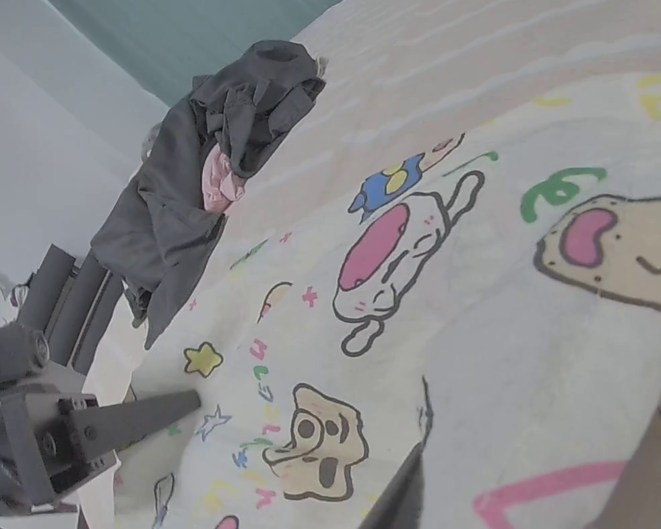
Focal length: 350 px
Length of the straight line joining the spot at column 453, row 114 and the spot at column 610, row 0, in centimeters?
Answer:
about 13.7 centimeters
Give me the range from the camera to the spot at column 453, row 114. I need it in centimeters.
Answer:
about 19.2 centimeters
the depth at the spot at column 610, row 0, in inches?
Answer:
about 5.5 inches
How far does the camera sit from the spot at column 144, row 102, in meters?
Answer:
about 2.126 meters
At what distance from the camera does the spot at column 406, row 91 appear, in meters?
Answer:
about 0.257 meters
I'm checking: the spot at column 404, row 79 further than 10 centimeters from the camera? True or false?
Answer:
true
